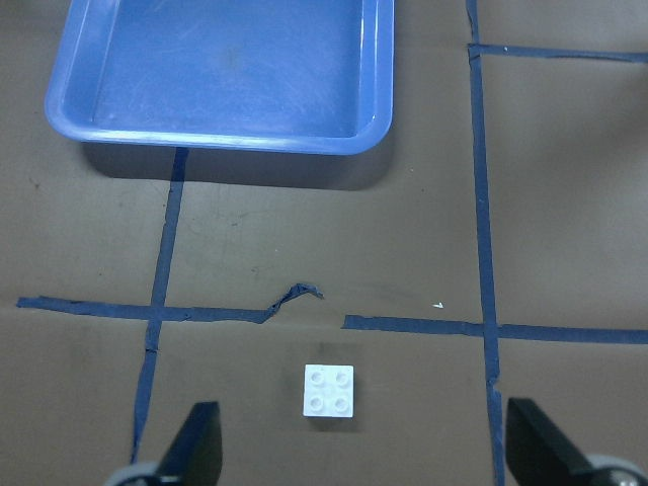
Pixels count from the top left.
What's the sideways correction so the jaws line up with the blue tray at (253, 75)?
Probably 7.4 centimeters to the left.

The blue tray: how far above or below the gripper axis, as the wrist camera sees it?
About 17.2 centimeters up.

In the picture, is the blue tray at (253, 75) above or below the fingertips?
The blue tray at (253, 75) appears above the fingertips in the picture.

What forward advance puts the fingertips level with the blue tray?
Roughly 25.7 centimeters.

